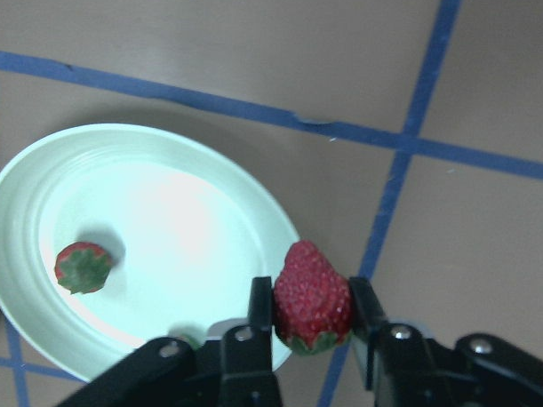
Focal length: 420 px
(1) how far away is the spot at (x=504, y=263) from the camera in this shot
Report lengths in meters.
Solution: 0.253 meters
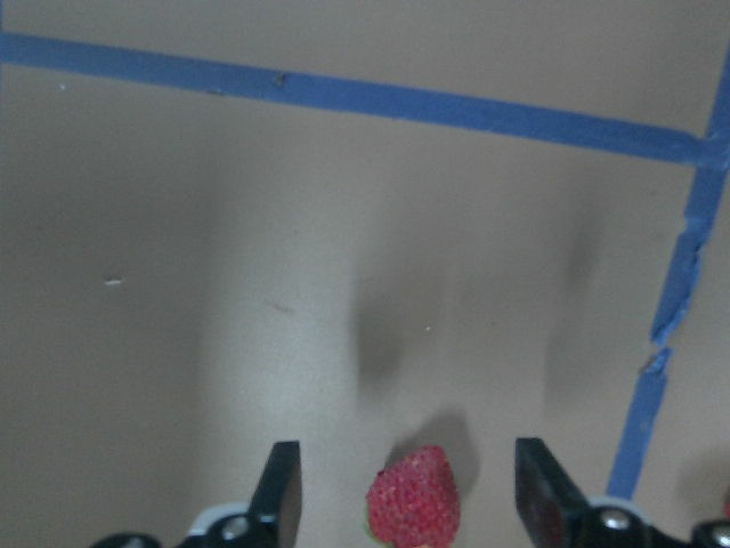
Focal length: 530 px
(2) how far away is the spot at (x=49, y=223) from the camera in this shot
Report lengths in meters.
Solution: 0.185 meters
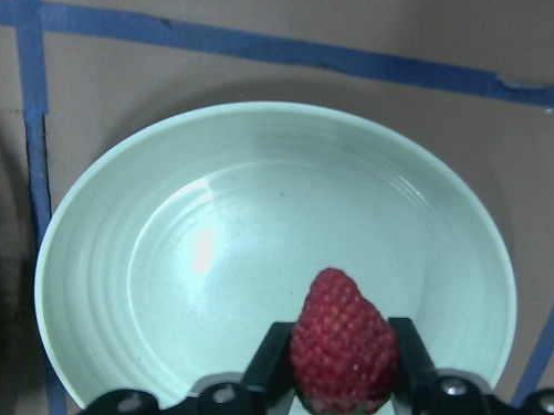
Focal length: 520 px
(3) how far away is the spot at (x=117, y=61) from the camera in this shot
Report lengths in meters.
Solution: 0.196 meters
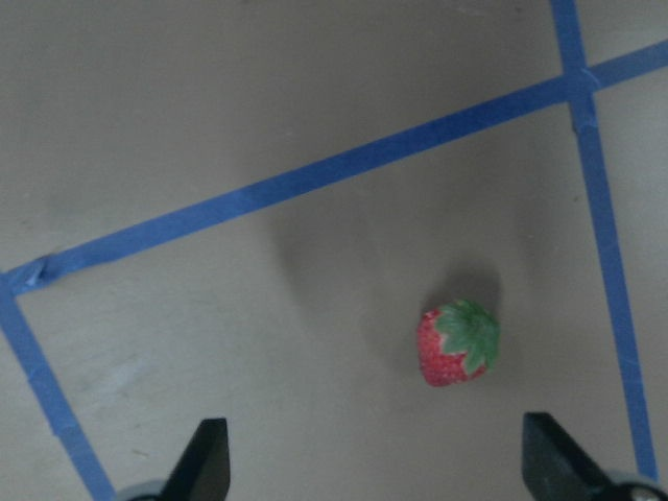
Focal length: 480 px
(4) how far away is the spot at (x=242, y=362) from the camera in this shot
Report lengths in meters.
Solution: 0.202 meters
